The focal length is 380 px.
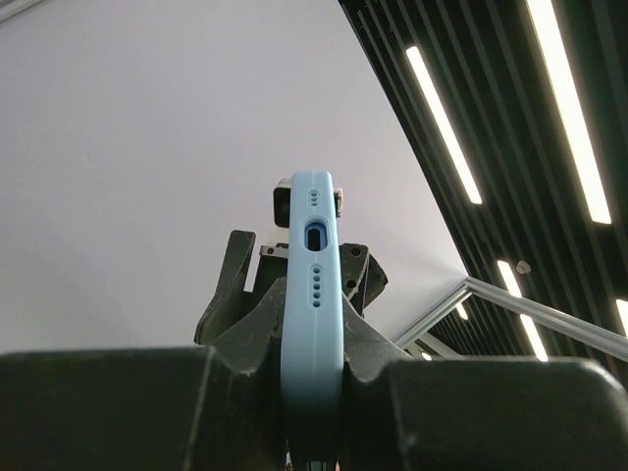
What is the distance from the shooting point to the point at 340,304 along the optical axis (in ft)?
0.26

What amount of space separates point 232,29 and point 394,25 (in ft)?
6.30

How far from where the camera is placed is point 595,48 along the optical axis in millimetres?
1517

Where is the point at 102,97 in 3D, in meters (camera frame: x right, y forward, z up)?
(-0.396, 0.705, 0.263)

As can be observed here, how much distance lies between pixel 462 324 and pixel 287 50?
3.47m

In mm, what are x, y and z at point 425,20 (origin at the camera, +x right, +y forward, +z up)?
(607, 2093, 1210)

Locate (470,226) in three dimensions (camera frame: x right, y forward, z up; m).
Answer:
(1.226, 3.017, 0.103)

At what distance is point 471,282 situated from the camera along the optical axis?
1045 millimetres

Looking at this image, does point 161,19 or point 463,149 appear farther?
point 463,149

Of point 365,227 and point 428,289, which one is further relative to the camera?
point 428,289

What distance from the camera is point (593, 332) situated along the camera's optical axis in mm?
750

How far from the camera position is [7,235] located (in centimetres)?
69.8

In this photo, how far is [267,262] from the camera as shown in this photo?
0.35 m

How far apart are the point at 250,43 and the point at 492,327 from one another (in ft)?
10.97

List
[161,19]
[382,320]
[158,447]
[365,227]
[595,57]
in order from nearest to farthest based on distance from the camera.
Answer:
[158,447] → [161,19] → [365,227] → [382,320] → [595,57]

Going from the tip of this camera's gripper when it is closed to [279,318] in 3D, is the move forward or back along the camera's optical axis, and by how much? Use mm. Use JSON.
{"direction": "back", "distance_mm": 46}

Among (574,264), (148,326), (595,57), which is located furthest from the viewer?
(574,264)

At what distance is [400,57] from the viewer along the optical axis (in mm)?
2478

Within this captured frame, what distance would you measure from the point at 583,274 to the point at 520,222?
1.541ft

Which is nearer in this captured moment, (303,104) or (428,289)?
(303,104)

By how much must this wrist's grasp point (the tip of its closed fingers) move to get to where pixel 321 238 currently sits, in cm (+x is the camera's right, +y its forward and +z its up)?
(0.3, -5.6, 1.9)

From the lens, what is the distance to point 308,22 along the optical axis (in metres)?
0.78

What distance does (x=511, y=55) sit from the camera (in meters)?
1.80

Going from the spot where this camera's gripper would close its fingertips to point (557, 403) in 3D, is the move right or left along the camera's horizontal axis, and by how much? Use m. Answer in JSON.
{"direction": "right", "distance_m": 0.022}

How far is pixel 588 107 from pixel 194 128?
5.725 feet

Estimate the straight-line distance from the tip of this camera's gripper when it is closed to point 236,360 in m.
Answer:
0.08

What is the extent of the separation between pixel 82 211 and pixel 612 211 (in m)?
2.23
